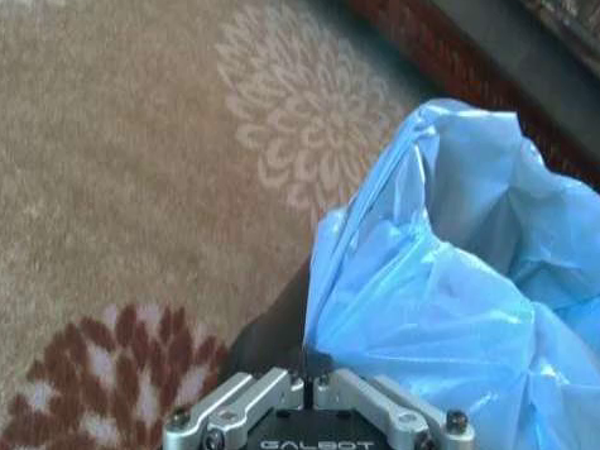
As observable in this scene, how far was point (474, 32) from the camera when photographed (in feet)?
2.543

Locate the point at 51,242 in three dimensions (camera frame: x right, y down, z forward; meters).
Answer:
(-0.228, 0.012, 0.368)

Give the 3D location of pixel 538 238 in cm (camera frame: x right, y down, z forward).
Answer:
(17.6, 0.7, 31.1)

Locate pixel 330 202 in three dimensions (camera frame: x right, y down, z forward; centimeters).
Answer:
(4.4, -2.4, 60.8)

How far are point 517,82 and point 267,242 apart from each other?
1.952ft

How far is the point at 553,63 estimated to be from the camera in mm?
787

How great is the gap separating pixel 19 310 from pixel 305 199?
14.07 inches

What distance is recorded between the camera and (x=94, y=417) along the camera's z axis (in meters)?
0.325

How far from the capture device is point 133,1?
1.887 ft

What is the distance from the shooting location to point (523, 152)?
281mm

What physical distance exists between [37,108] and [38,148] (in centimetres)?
4.2

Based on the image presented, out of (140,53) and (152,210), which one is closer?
(152,210)

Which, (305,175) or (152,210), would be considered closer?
(152,210)

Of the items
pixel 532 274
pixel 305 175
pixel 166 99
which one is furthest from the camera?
pixel 305 175

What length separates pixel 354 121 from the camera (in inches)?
29.50

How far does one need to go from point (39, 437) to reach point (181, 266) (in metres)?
0.173

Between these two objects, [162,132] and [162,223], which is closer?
[162,223]

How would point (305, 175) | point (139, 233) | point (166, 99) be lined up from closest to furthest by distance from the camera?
point (139, 233) → point (166, 99) → point (305, 175)

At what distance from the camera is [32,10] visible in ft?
1.548

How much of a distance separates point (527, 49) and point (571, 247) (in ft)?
1.915

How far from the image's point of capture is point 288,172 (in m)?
0.591

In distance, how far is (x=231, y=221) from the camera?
49.7cm

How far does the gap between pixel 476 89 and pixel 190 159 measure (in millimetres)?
586
